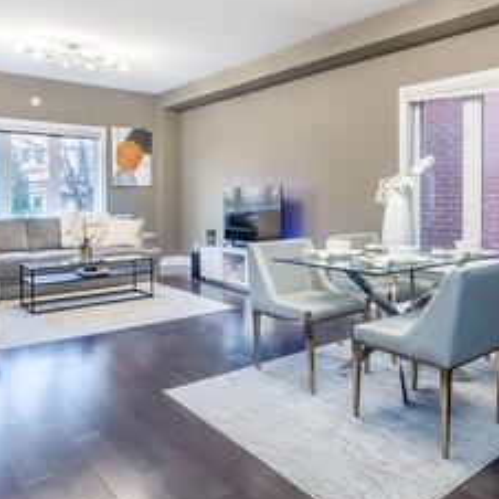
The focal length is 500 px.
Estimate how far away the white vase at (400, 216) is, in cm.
336.3
